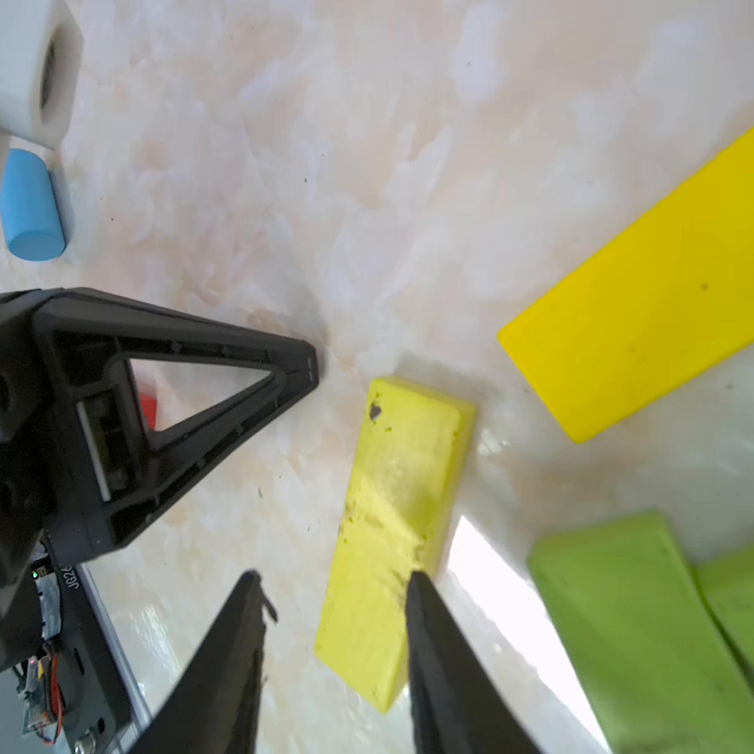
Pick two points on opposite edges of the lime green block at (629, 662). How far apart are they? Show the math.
Real size ≈ 2.9 cm
Edge pixels: (583, 686), (712, 620)
Apparent size = √((712 − 583)² + (686 − 620)²) = 145 px
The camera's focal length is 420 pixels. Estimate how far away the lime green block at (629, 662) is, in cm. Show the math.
Depth = focal length × real size ÷ apparent size = 420 × 2.9 ÷ 145 = 8.4 cm
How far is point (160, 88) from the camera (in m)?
0.20
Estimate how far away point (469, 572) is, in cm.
12.2
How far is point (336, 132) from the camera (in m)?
0.15
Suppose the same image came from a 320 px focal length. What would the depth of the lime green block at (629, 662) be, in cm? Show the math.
Depth = focal length × real size ÷ apparent size = 320 × 2.9 ÷ 145 = 6.4 cm
